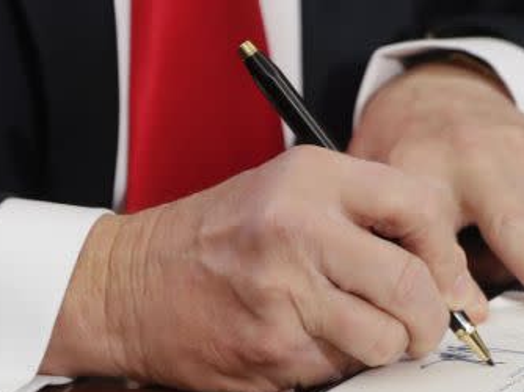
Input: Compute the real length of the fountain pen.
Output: 11.8 cm.
